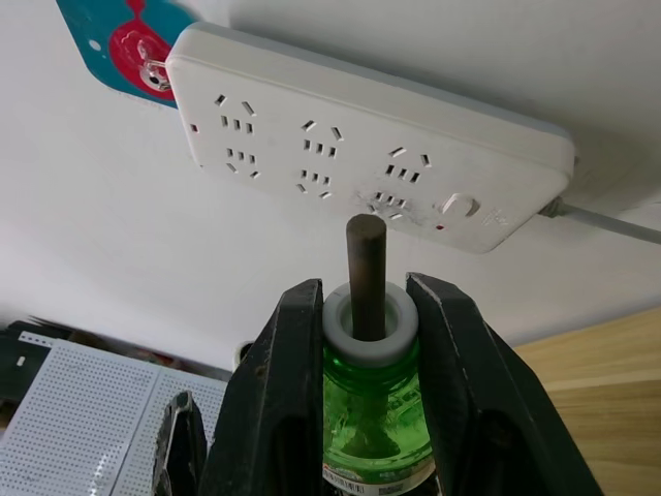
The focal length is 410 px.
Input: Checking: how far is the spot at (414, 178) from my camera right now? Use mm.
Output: Depth: 197 millimeters.
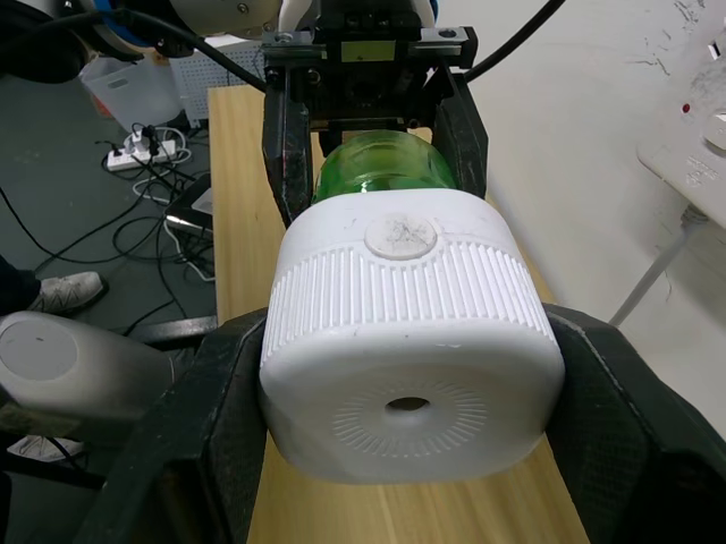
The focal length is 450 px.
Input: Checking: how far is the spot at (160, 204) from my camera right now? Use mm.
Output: Depth: 1370 millimeters.
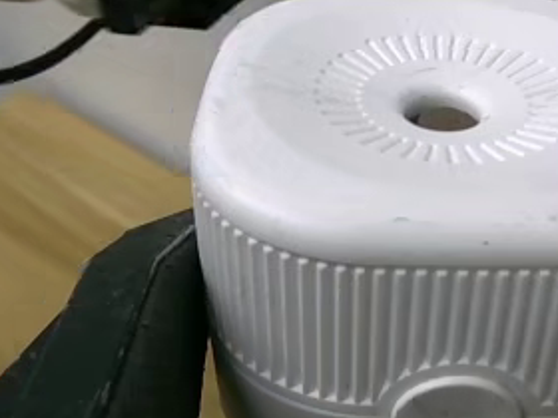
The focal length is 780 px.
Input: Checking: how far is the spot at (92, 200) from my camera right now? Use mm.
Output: Depth: 552 millimeters.
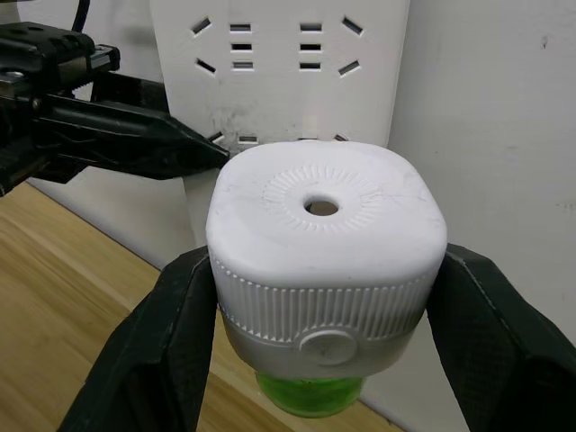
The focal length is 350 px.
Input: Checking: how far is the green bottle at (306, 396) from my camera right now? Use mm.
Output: Depth: 103 millimeters.
